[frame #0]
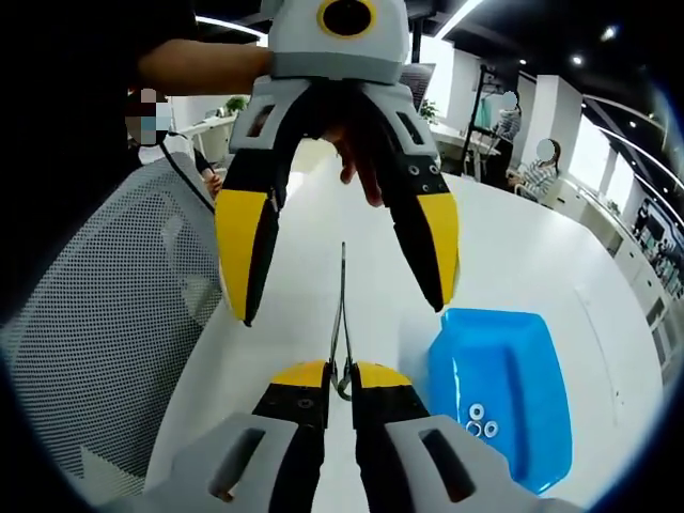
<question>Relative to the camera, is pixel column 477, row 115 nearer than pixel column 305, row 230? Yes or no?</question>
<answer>No</answer>
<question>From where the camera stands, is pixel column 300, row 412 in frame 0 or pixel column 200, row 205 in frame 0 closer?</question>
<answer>Pixel column 300, row 412 in frame 0, I think.</answer>
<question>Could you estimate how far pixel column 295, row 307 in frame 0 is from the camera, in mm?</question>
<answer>Maybe 220 millimeters.</answer>
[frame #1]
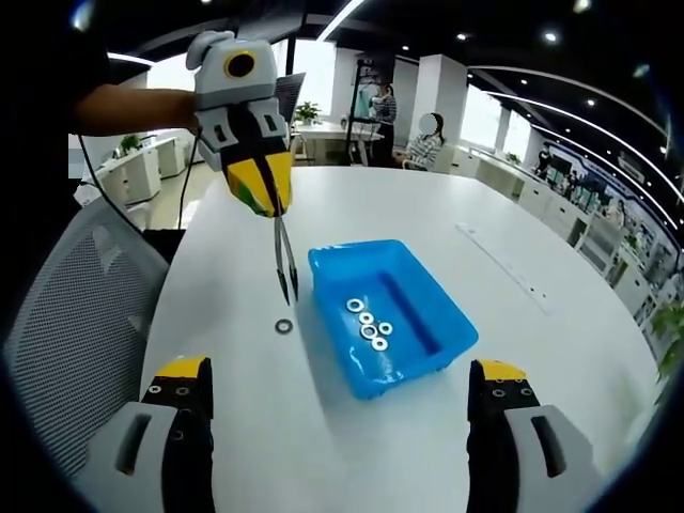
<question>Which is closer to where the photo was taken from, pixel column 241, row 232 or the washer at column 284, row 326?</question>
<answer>The washer at column 284, row 326, it seems.</answer>
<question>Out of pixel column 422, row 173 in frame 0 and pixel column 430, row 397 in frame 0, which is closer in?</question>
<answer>Pixel column 422, row 173 in frame 0.</answer>
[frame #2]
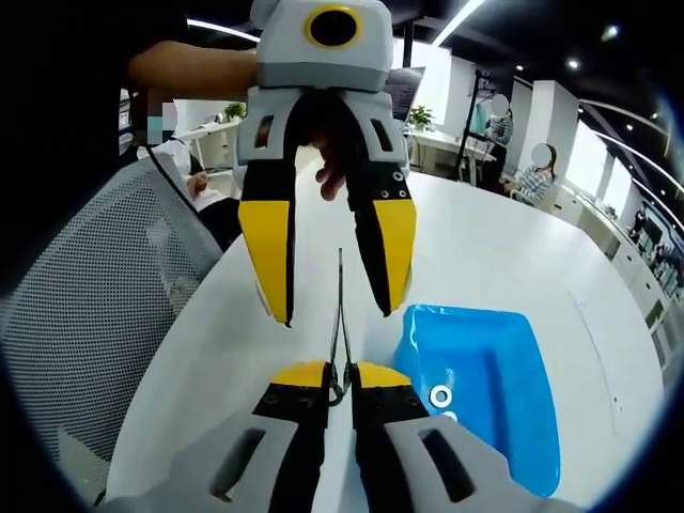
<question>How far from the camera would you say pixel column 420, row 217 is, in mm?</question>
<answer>388 millimeters, roughly.</answer>
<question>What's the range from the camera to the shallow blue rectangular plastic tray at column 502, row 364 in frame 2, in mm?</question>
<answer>157 millimeters, roughly.</answer>
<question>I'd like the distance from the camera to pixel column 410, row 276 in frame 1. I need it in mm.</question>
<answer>268 millimeters from the camera.</answer>
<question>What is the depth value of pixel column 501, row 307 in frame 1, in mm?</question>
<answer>The camera is 278 millimeters from pixel column 501, row 307 in frame 1.</answer>
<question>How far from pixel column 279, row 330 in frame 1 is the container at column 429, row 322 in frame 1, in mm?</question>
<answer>Looks like 164 millimeters.</answer>
